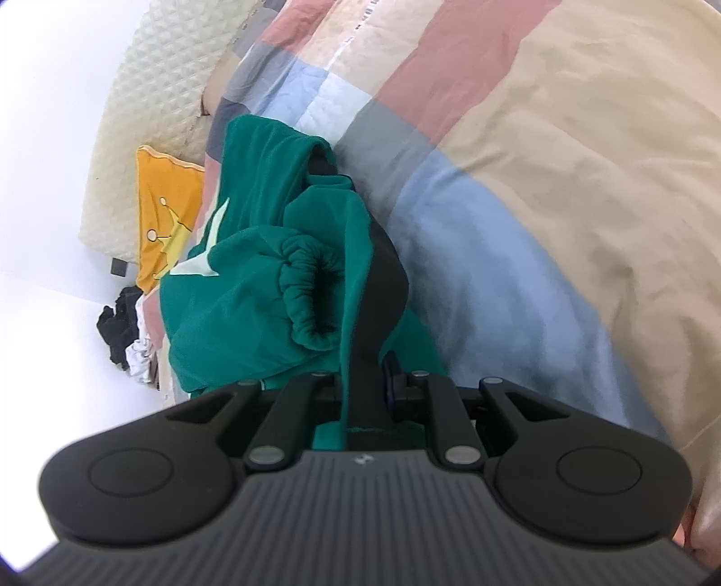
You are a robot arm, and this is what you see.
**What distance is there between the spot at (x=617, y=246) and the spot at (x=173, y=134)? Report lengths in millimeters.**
1251 millimeters.

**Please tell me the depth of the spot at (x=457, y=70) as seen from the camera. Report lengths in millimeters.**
249 millimeters.

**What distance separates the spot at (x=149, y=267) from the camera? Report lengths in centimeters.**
113.0 centimeters.

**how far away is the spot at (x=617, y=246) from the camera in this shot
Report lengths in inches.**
4.7 inches.

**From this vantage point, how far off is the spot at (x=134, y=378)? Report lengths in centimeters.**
131.4 centimeters.

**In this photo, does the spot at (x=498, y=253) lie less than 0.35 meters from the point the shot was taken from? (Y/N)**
Y.

